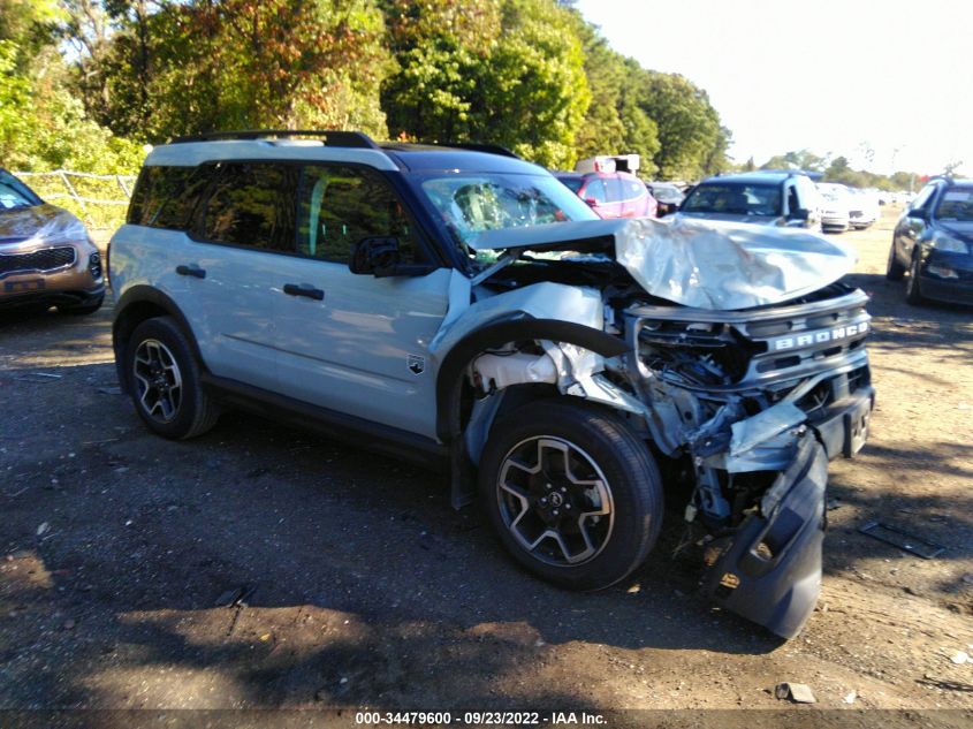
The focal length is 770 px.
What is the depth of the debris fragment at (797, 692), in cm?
274.8
